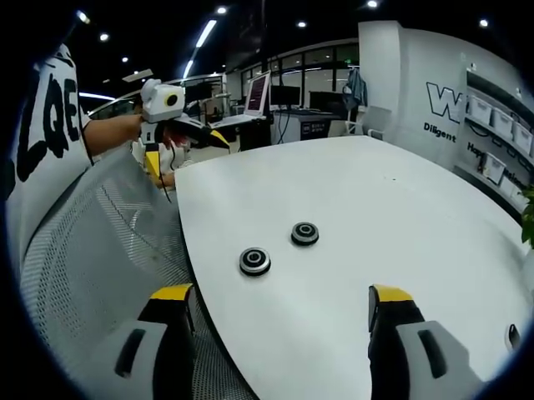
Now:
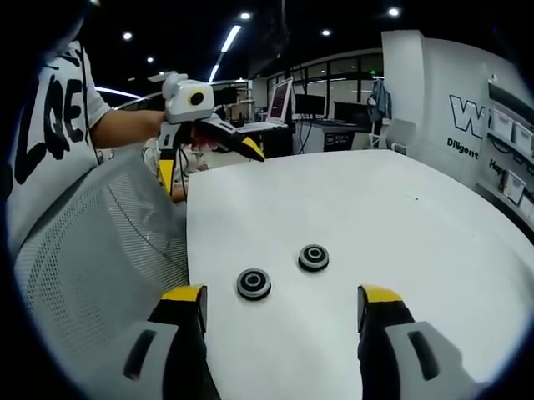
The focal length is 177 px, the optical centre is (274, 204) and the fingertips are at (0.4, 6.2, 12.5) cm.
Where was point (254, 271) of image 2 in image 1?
[253, 249]
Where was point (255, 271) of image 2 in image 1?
[255, 249]
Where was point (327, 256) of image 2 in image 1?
[317, 231]
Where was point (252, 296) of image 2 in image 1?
[254, 272]
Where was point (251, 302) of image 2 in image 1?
[254, 277]
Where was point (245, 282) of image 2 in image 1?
[247, 259]
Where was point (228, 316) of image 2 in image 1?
[233, 293]
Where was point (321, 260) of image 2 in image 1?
[312, 235]
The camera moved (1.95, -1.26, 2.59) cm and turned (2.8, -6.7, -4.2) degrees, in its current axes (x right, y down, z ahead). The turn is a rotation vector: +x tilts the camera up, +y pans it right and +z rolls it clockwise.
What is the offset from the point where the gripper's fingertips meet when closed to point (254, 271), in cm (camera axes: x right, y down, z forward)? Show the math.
Same point in image 1: (253, 249)
Lens distortion: too large to triangulate
Depth by eye ≈ 21.6 cm
Right of the camera ≈ -2.6 cm
Down from the camera ≈ 8.6 cm
From the fingertips = (right, down, depth) − fingertips = (-2.6, 8.6, 21.6) − (0.4, 6.2, 12.5) = (-3.0, 2.4, 9.1) cm
Is that point where the fingertips would close? no
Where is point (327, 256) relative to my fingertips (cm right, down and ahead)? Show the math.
Same point in image 1: (317, 231)
Lens distortion: too large to triangulate
Depth by eye ≈ 23.5 cm
Right of the camera ≈ 7.5 cm
Down from the camera ≈ 7.3 cm
From the fingertips = (right, down, depth) − fingertips = (7.5, 7.3, 23.5) − (0.4, 6.2, 12.5) = (7.1, 1.1, 11.0) cm
Is that point where the fingertips would close? no
